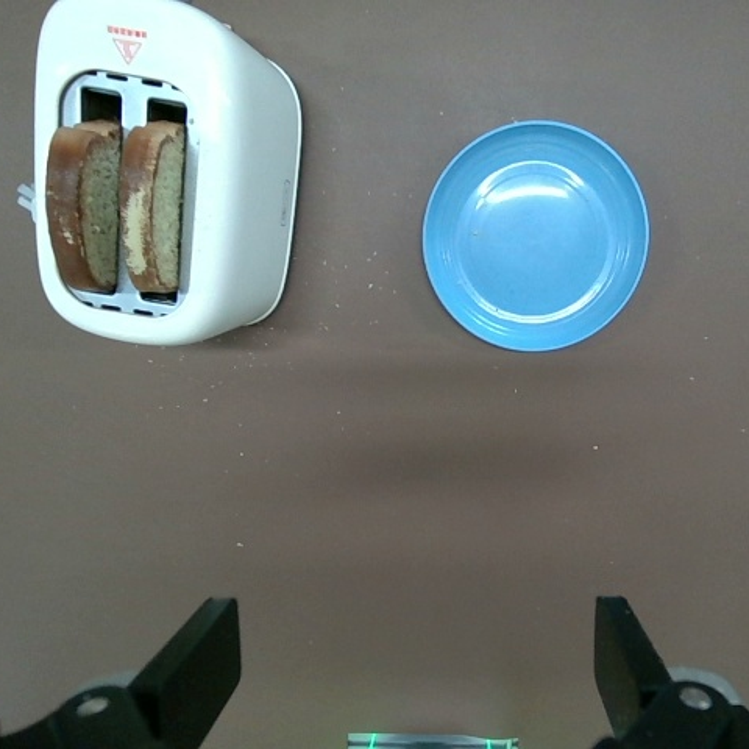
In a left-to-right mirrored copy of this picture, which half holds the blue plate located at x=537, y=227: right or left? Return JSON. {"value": "left"}
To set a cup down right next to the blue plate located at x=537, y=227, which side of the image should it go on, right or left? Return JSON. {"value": "right"}
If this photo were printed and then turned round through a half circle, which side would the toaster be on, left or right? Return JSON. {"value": "right"}
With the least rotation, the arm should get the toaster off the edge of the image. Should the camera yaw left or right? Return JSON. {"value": "right"}
